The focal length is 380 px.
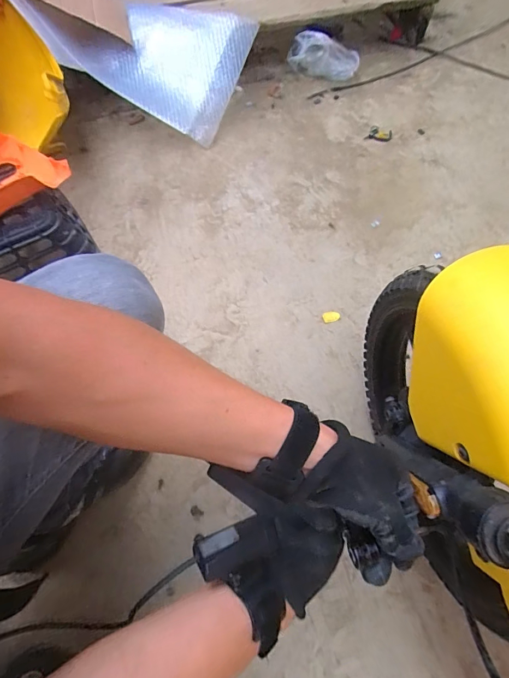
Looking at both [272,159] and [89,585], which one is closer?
[89,585]

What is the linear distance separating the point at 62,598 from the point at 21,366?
516 millimetres

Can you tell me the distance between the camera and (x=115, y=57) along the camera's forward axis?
34.43 inches

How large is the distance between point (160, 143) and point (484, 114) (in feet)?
2.660

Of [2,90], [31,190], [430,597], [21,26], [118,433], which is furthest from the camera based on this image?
[2,90]

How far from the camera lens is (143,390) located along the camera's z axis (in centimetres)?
22.6

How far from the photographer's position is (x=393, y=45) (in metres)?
1.057

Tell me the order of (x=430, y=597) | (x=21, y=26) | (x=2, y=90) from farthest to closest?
(x=2, y=90) > (x=21, y=26) > (x=430, y=597)

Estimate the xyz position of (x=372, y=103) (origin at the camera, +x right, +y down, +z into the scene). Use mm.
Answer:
(300, -599, 972)

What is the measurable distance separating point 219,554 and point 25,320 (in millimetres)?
244

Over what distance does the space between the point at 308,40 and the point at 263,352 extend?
0.782 metres

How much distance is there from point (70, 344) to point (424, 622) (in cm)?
61.5

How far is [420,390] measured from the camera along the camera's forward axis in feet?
1.111

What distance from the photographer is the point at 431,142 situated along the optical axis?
0.928 metres

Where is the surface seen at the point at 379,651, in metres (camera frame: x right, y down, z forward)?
(0.171, 0.427, 0.521)

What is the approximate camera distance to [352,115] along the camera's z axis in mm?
965

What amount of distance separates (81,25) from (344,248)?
0.750 m

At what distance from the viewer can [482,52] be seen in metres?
1.041

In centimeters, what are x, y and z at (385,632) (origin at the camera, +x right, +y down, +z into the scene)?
(18.3, 40.9, 53.1)

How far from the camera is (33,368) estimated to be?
0.200 metres

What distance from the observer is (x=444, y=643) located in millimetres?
524

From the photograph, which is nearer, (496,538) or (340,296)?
(496,538)

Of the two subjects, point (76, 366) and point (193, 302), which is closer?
point (76, 366)
